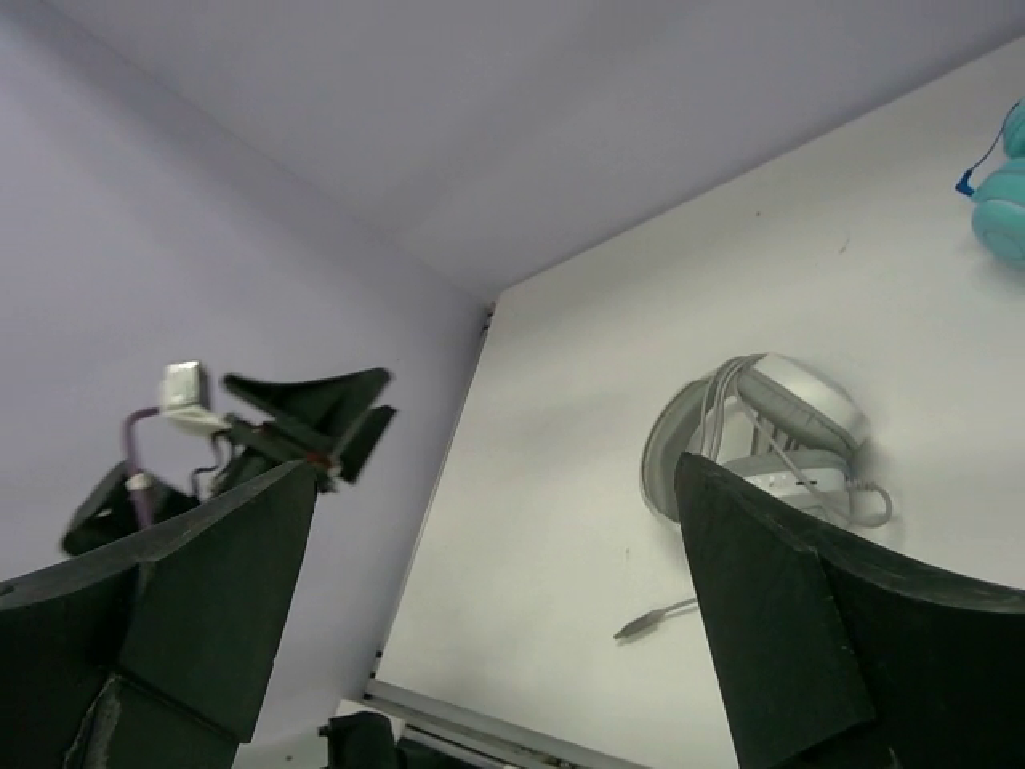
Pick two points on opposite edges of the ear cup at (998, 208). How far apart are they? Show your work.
Real size ≈ 6.6 cm
Edge pixels: (998, 170), (998, 257)
Size in pixels = 257 - 170 = 87 px
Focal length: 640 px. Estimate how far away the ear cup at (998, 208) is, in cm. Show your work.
Depth = focal length * real size / size in pixels = 640 * 6.6 / 87 = 48.6 cm
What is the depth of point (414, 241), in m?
1.136
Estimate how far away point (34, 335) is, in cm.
77.6
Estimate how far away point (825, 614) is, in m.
0.078
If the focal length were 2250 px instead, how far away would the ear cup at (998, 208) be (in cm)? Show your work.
Depth = focal length * real size / size in pixels = 2250 * 6.6 / 87 = 170.7 cm
